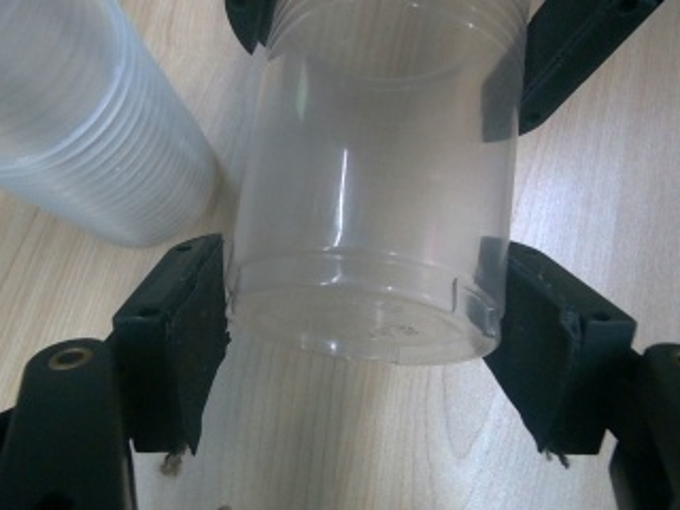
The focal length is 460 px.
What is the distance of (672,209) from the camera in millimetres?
205

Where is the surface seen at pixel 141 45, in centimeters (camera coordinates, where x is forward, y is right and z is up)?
(14.5, -6.4, 6.8)

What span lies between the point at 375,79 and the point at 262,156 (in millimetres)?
22

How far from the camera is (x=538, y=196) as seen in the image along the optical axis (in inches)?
8.21

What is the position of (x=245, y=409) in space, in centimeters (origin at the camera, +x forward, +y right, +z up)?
(19.2, -4.0, -6.5)

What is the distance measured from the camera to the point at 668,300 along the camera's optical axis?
197 mm

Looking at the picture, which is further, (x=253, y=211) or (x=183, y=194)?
(x=183, y=194)

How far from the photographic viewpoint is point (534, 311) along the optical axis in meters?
0.083

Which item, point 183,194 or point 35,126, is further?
point 183,194

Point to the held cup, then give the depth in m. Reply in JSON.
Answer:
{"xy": [39, 117], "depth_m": 0.115}

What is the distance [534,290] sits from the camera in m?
0.083

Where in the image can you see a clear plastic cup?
(368, 213)

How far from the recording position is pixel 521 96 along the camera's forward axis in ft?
0.342

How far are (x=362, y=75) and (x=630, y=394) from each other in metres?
0.063

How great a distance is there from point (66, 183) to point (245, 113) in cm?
10.5

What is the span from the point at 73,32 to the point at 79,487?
115mm

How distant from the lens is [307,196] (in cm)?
7.1

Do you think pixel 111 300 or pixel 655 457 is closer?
pixel 655 457

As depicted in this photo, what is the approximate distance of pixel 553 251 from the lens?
20.3 cm
